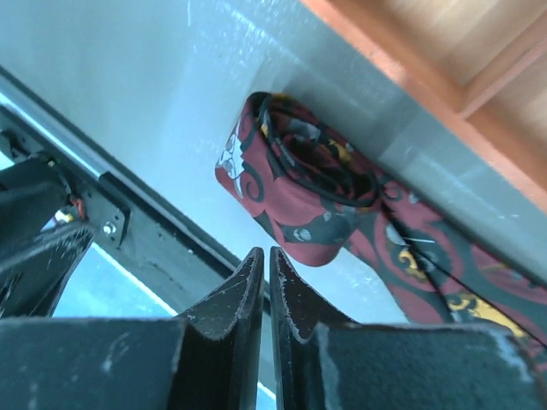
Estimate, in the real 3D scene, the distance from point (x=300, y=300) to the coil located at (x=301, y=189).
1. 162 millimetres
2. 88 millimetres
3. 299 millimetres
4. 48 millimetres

2.

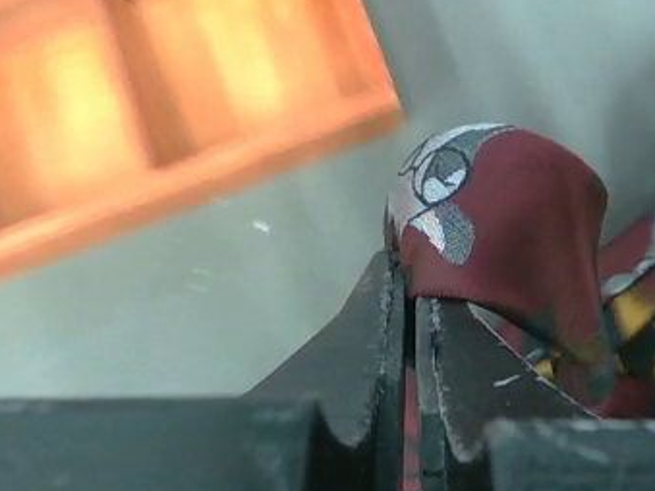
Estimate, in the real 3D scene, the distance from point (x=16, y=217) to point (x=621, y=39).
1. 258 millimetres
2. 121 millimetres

1.

